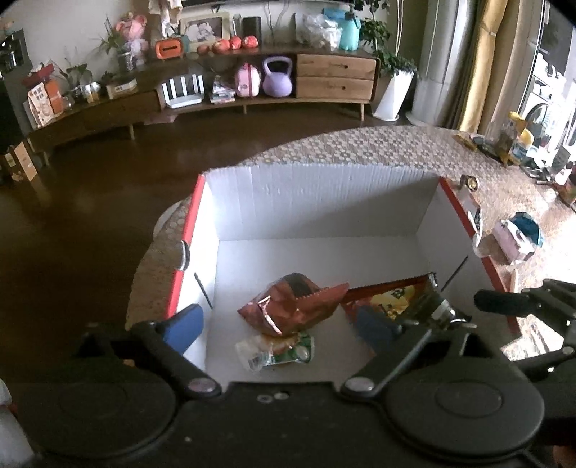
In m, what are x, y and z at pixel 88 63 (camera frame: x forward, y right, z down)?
(1.194, -1.391, -1.306)

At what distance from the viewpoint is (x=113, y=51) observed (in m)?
1.140

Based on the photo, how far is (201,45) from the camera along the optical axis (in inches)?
47.26

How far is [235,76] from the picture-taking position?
1.339 m

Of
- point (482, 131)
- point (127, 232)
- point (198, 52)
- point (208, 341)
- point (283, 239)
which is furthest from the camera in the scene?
point (482, 131)

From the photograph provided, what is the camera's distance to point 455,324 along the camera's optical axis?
0.173 metres

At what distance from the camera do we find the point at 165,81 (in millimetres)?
1337

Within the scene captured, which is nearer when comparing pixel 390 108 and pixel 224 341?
pixel 224 341

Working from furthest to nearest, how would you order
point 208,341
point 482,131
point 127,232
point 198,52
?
point 482,131, point 198,52, point 127,232, point 208,341

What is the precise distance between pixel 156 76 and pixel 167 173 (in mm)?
702

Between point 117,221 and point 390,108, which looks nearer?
point 117,221

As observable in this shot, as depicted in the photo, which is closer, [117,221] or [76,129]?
[117,221]

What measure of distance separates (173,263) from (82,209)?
1255mm

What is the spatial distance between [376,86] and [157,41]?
1379 millimetres

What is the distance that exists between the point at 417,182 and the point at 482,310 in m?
0.174

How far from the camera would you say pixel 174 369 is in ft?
0.214

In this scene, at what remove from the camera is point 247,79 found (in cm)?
133.7

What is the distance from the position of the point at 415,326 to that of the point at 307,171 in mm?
210

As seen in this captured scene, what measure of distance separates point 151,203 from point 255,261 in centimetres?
102.4

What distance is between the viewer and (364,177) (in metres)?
0.277

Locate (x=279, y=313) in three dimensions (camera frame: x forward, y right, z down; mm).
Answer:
(202, -2, 52)

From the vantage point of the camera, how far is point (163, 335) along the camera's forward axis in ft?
0.322

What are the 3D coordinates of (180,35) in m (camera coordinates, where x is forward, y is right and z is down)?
(1.178, -0.624, -1.291)
